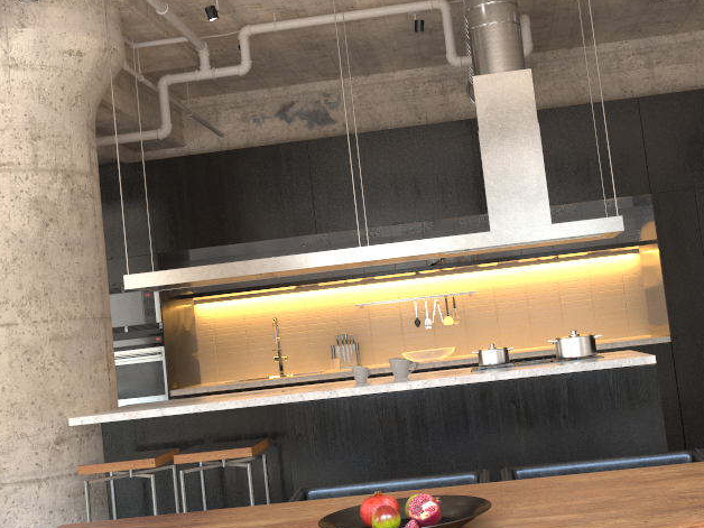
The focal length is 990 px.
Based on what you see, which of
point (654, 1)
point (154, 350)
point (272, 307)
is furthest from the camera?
point (272, 307)

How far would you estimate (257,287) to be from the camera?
9424mm

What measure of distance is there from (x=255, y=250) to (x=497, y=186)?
3990 millimetres

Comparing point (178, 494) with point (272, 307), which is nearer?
point (178, 494)

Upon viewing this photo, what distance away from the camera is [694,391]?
8256 millimetres

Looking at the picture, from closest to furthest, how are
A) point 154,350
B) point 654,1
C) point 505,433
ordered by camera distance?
point 505,433 → point 654,1 → point 154,350

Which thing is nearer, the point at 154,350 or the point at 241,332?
the point at 154,350

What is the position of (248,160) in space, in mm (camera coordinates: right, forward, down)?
(-922, 8882, -920)

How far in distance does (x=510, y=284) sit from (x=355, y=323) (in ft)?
5.06

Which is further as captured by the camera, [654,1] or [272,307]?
[272,307]

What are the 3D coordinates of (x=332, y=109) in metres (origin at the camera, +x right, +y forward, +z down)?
(-0.19, 9.85, -1.54)

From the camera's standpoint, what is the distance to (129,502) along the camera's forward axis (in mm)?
6361

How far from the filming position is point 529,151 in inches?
240

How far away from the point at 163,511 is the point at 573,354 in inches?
108

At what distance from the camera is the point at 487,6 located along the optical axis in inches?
245

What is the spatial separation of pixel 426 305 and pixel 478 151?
1719 mm

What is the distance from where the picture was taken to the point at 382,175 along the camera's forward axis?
871 cm

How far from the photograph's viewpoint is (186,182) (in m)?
8.94

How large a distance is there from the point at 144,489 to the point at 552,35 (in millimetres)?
5456

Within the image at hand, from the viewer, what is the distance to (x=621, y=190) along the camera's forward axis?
27.7 feet

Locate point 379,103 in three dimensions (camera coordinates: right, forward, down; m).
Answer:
(0.27, 9.80, -1.59)

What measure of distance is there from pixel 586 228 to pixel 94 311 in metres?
3.17

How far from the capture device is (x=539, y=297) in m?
9.47
